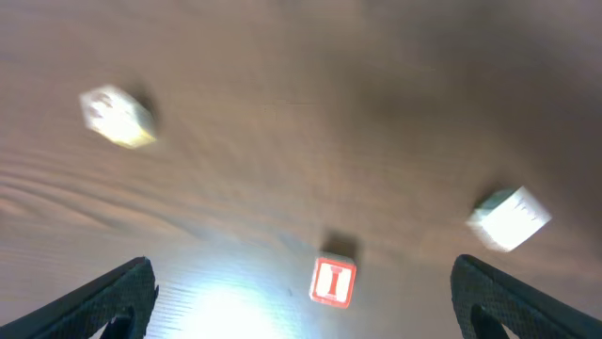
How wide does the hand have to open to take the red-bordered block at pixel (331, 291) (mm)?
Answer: around 32 mm
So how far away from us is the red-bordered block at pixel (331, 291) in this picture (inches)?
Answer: around 9 in
